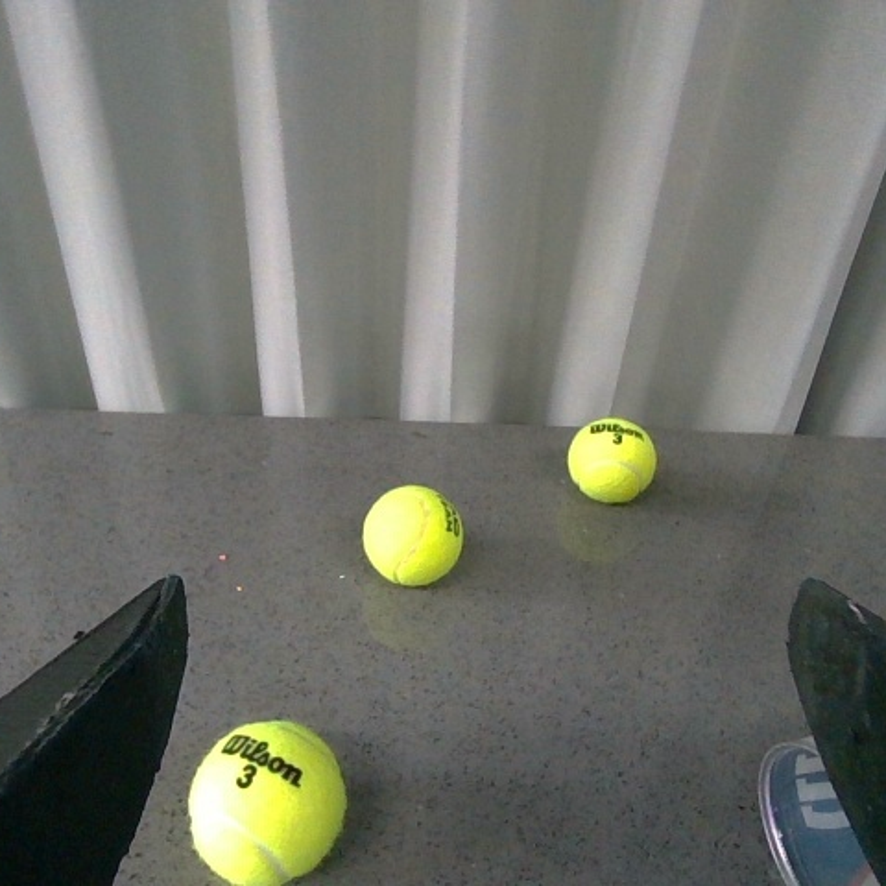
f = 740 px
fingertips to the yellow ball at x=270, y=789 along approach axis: 0.117 m
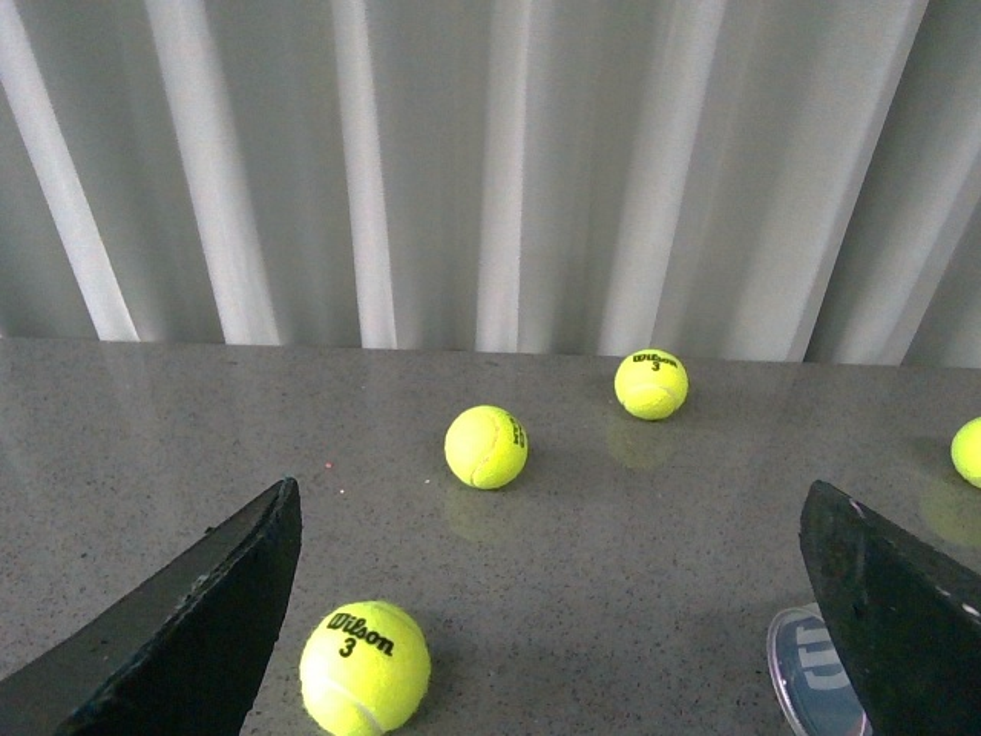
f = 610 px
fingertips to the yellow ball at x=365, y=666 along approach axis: 0.113 m
